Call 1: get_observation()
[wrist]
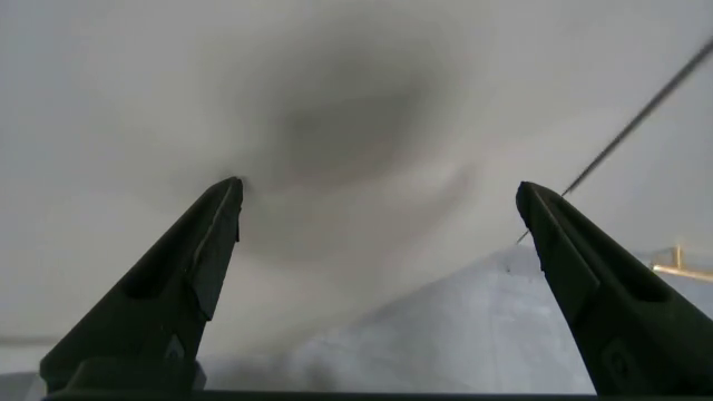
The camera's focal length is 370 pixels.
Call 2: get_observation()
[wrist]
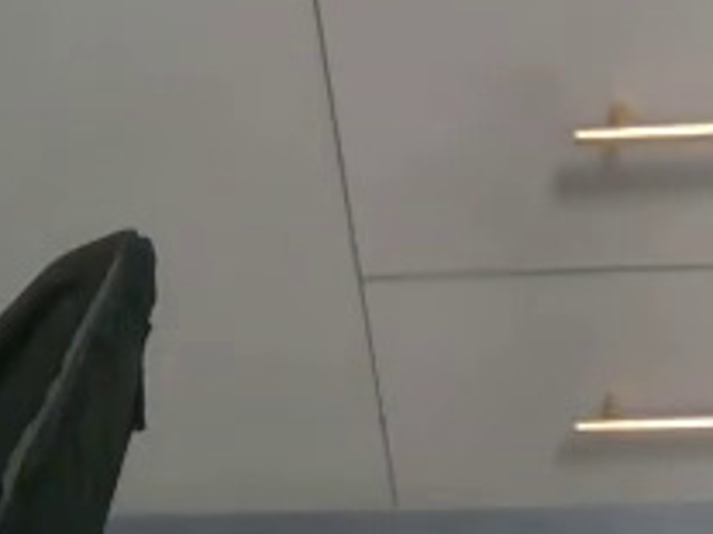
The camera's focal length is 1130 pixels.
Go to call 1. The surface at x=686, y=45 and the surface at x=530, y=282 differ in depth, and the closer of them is the surface at x=686, y=45.
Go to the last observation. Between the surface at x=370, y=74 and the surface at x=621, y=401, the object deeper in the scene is the surface at x=621, y=401.
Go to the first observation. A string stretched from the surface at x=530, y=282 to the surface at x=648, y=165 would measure 15 in.
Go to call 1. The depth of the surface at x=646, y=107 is 10 in.
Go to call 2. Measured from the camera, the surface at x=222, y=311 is 30 in away.
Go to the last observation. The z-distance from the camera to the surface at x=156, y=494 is 36 in.
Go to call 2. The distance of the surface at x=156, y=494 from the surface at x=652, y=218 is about 18 in.
